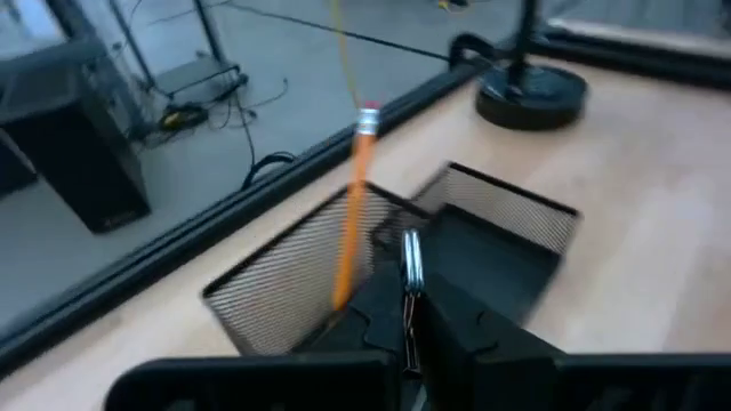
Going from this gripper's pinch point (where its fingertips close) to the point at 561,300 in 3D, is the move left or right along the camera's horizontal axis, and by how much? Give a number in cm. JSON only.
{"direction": "right", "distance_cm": 12.4}

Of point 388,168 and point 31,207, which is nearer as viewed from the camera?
point 388,168

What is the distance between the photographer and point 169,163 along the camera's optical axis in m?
2.049

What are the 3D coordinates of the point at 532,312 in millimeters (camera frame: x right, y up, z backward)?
(112, -70, -252)

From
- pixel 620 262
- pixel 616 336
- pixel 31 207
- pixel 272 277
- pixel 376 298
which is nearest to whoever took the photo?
pixel 376 298

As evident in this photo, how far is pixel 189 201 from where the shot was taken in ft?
5.839

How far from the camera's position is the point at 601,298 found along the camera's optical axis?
0.836ft

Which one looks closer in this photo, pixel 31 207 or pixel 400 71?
pixel 31 207

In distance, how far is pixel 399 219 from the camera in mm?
204

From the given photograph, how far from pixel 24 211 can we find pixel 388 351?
245.0 centimetres

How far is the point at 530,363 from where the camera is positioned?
0.040 metres

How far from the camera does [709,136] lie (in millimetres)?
381

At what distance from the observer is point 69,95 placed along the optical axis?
1.386 meters

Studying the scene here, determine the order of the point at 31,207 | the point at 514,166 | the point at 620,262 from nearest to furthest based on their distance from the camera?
the point at 620,262 → the point at 514,166 → the point at 31,207

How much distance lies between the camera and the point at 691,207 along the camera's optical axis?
31.0 cm

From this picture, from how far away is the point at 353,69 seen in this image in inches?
109.36

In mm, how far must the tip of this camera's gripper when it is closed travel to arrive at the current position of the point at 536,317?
181

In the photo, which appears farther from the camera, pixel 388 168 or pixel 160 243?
pixel 388 168

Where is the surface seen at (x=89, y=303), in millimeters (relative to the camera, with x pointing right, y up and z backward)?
(-204, -69, -267)

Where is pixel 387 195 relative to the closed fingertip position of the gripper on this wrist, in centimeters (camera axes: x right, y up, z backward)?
(0.0, 2.6, -9.2)

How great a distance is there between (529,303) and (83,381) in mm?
302

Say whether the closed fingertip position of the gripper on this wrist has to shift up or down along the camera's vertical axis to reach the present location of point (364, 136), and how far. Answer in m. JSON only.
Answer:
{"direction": "up", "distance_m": 0.059}

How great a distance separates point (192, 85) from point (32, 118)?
1.348m

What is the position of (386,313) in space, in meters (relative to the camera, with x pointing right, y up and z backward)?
(0.004, -0.020, -0.072)

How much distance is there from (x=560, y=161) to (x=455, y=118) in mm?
134

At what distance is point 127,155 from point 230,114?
0.777 metres

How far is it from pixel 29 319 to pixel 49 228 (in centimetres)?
190.3
